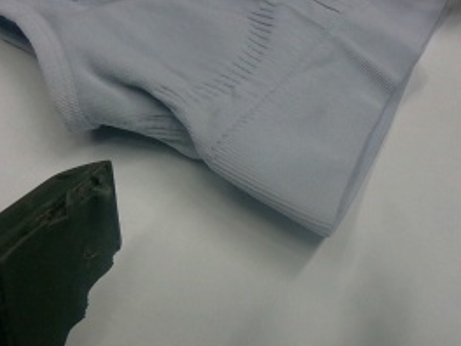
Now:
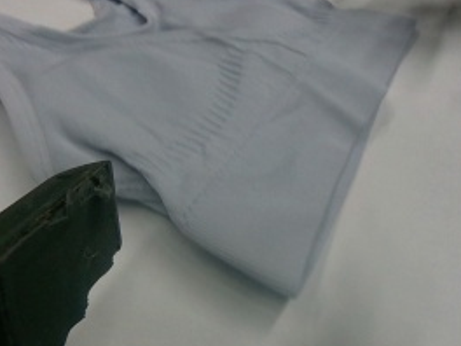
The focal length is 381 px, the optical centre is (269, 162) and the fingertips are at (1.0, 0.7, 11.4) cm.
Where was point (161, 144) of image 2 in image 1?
[189, 83]
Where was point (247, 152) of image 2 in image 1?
[277, 97]
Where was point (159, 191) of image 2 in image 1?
[187, 123]
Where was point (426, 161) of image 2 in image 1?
out of view
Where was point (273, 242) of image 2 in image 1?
[306, 181]
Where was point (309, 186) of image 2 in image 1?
[342, 136]
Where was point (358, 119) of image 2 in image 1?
[392, 78]
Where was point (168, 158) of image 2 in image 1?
[196, 95]
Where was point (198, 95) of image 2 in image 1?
[227, 42]
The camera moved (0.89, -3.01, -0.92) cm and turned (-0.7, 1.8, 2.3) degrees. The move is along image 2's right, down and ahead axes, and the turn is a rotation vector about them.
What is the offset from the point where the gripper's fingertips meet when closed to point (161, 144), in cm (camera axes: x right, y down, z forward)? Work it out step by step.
In image 1: (189, 83)
Lens distortion: small
Without the rotation = (189, 83) rotated by (0.7, -1.8, -2.3) degrees = (173, 81)
Parallax in y = 81 - 144 = -63 px
Pixels from centre = 81 - 162 = -81 px
Depth = (focal length × move down - pixels from centre × move ahead) / parallax = (381 × (-3.01) - (-81) × (-0.92)) / (-63) = (-1146.81 - 74.52) / (-63) = -1221.33 / (-63) = 19.4 cm
Right of the camera = (x - centre x) × depth / focal length = (161 - 269) × 19.4 / 381 = -5.5 cm
Down from the camera = (y - centre y) × depth / focal length = (144 - 162) × 19.4 / 381 = -0.9 cm
Offset = (right, down, depth) - fingertips = (-5.5, -0.9, 19.4) - (1.0, 0.7, 11.4) = (-6.5, -1.6, 8.0) cm
Between the fingers? no
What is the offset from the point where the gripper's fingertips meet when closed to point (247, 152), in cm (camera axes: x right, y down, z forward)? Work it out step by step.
In image 1: (277, 97)
Lens distortion: small
Without the rotation = (277, 97) rotated by (0.7, -1.8, -2.3) degrees = (262, 92)
Parallax in y = 92 - 152 = -60 px
Pixels from centre = 92 - 162 = -70 px
Depth = (focal length × move down - pixels from centre × move ahead) / parallax = (381 × (-3.01) - (-70) × (-0.92)) / (-60) = (-1146.81 - 64.4) / (-60) = -1211.21 / (-60) = 20.2 cm
Right of the camera = (x - centre x) × depth / focal length = (247 - 269) × 20.2 / 381 = -1.2 cm
Down from the camera = (y - centre y) × depth / focal length = (152 - 162) × 20.2 / 381 = -0.5 cm
Offset = (right, down, depth) - fingertips = (-1.2, -0.5, 20.2) - (1.0, 0.7, 11.4) = (-2.2, -1.2, 8.8) cm
Between the fingers? no
